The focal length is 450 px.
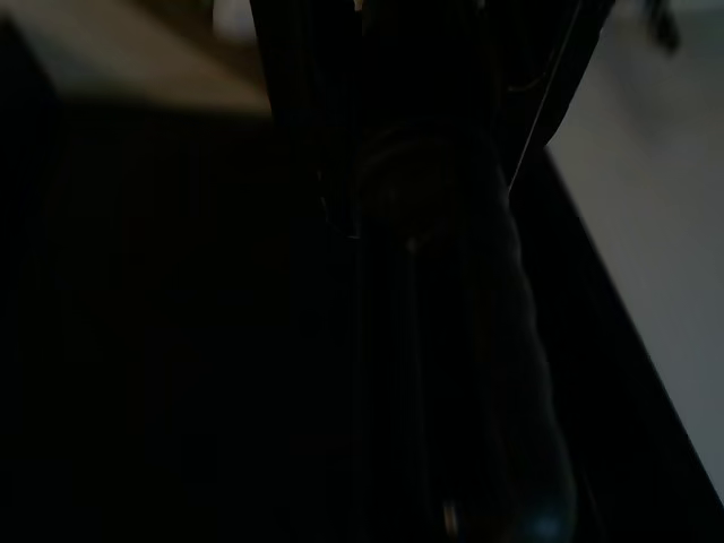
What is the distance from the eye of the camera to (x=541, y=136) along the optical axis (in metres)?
0.07

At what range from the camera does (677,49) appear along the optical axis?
0.60 m

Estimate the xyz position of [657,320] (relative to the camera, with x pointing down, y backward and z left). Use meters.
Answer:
(0.037, -0.415, -0.271)

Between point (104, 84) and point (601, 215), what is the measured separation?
74.8 cm

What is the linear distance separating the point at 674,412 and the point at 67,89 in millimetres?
905

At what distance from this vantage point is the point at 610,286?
423 mm

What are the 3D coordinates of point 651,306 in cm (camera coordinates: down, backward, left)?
(2.3, -42.2, -26.9)

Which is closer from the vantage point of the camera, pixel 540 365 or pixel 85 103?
pixel 540 365

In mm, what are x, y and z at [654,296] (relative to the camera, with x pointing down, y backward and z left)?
(15, -426, -276)

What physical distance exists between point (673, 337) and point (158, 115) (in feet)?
2.53

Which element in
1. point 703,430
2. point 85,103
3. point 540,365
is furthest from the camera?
point 85,103

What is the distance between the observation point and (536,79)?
0.200 feet

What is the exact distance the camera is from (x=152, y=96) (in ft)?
2.43

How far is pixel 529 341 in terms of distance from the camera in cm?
5.6

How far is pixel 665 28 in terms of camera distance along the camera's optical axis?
598 mm

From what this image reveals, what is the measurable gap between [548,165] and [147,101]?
63.9cm

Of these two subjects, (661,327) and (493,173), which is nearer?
(493,173)

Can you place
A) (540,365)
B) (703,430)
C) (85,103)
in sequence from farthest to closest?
(85,103)
(703,430)
(540,365)

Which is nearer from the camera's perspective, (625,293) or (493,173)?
(493,173)

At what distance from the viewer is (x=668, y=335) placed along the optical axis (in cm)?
40.9

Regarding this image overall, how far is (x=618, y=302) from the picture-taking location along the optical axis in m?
0.41

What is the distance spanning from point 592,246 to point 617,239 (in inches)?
1.31
